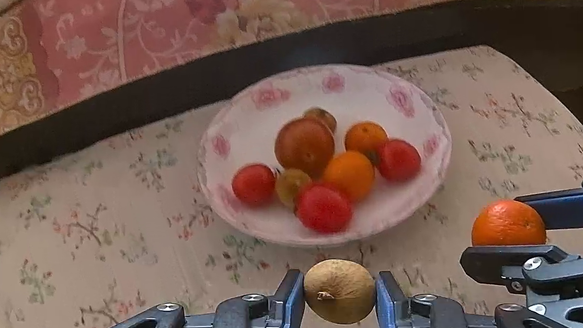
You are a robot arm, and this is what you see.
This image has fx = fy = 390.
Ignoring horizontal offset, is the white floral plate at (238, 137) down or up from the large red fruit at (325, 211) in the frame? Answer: up
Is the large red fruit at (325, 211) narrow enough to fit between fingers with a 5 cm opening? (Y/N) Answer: Y
